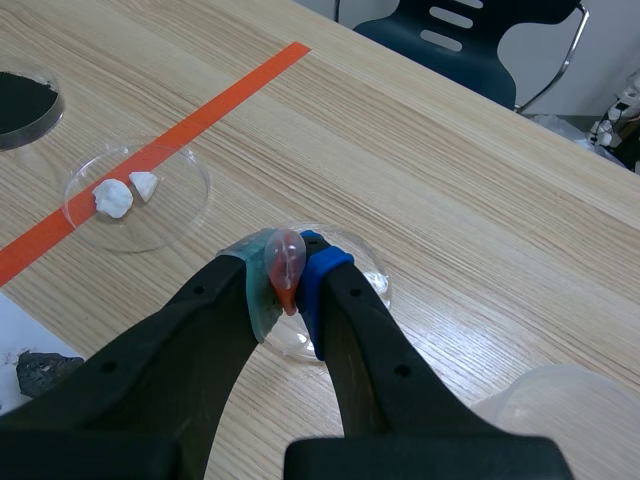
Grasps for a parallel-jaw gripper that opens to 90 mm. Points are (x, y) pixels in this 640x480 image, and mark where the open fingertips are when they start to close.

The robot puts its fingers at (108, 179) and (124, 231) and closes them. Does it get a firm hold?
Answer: Yes

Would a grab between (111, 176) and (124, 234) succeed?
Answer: Yes

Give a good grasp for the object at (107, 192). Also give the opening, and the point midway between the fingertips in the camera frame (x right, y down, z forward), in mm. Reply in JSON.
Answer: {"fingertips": [[101, 169], [131, 243]], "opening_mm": 65, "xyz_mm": [-137, -22, 253]}

